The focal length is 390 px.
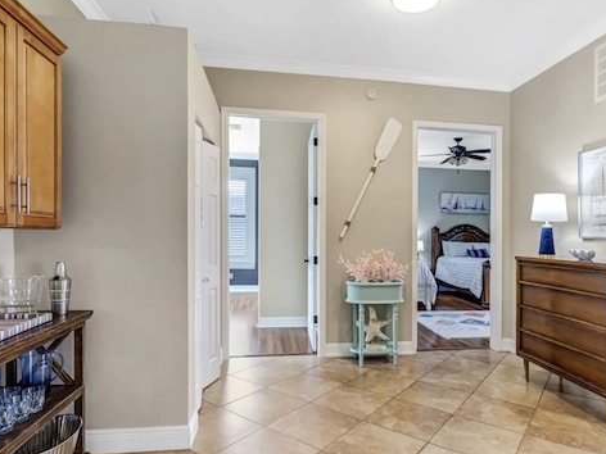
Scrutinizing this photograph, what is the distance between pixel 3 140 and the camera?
1648 millimetres

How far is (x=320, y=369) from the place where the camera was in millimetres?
3412

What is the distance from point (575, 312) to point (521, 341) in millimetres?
680

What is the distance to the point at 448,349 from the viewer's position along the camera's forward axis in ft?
13.0

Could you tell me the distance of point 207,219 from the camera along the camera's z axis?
10.2 ft

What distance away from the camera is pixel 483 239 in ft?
28.3

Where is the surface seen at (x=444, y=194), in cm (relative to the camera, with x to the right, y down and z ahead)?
(325, -74, 875)

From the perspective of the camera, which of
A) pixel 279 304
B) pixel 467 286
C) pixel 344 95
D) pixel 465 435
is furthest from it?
pixel 467 286

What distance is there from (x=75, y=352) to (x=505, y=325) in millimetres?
3793

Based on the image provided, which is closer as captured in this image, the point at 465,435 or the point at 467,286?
the point at 465,435

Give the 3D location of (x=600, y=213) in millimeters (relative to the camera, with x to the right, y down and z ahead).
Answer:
(2242, -101, 2809)

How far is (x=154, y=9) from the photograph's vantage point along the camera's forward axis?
303 centimetres

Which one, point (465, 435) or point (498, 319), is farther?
point (498, 319)

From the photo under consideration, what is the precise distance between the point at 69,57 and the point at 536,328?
3524 mm

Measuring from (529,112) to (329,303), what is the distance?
8.91ft

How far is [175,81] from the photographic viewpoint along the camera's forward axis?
7.44 feet

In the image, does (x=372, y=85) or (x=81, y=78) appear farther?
(x=372, y=85)

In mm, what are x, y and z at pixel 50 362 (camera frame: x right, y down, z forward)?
(-1255, 682, 2031)

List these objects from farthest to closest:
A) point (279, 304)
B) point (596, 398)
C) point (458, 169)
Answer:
point (458, 169) → point (279, 304) → point (596, 398)

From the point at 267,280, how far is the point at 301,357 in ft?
5.24

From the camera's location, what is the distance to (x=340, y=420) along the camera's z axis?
2.46 m

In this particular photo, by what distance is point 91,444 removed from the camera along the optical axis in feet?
7.05

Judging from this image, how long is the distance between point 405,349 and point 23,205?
3.32m
